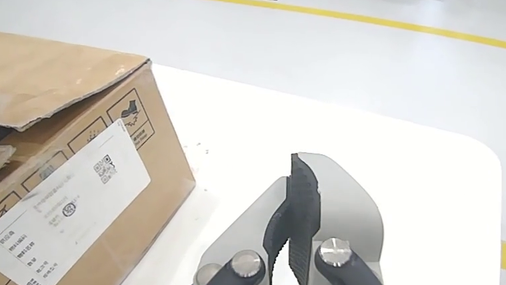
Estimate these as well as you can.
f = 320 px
the white label at column 35, row 243 tip-to-tip length (cm)	12.9
